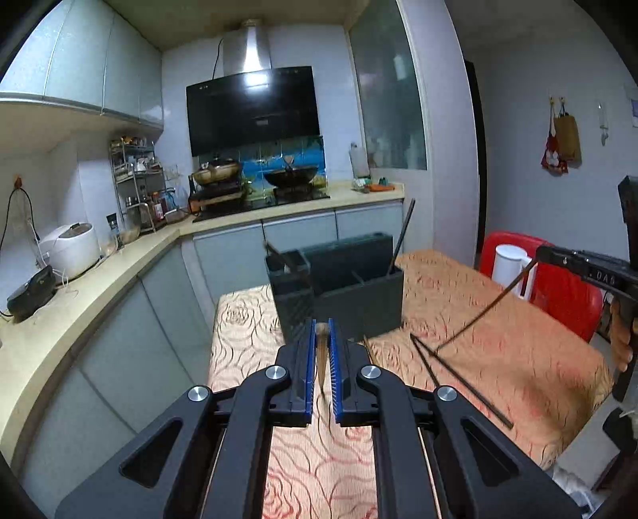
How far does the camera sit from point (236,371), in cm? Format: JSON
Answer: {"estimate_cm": 37}
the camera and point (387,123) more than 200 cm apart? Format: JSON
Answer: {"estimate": false}
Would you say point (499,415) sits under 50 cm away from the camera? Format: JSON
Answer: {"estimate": true}
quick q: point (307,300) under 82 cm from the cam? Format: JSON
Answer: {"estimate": true}
